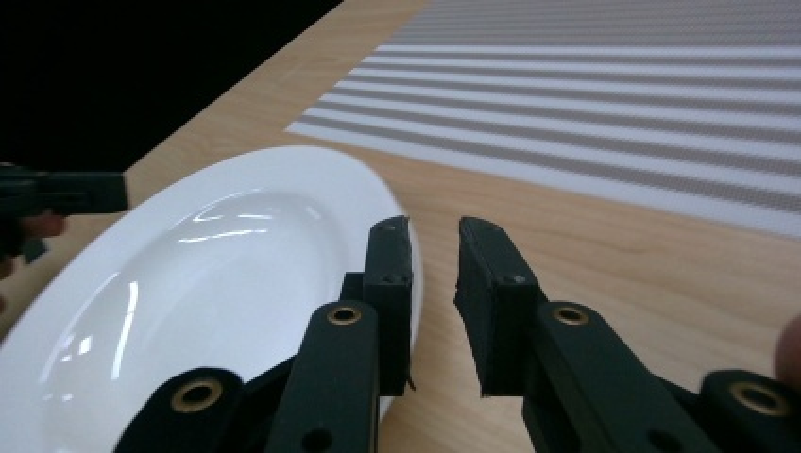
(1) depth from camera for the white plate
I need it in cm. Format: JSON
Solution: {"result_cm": 24.4}
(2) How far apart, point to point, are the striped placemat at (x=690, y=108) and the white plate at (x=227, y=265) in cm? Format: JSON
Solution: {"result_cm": 28.7}
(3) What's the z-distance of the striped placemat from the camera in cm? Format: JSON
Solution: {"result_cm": 23.7}
